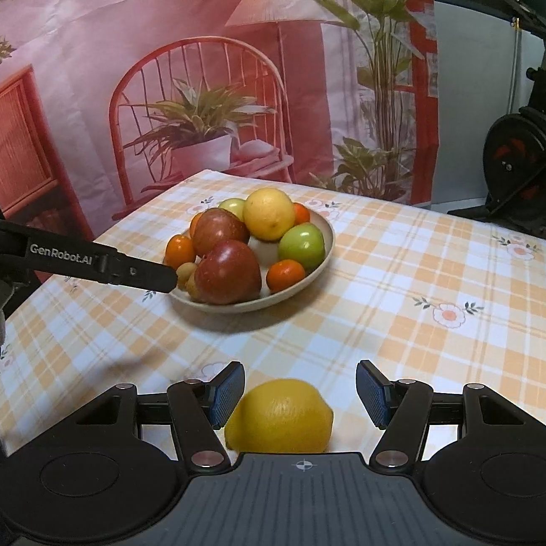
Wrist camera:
Suppose a cable pulls the red apple at (229, 273) and the loose lemon at (279, 416) toward the lens at the same speed. Does the red apple at (229, 273) arrive first?
No
Moving straight at a fixed speed, which of the big yellow citrus at (271, 214) or the loose lemon at (279, 416) would take the camera more seconds to touch?
The big yellow citrus
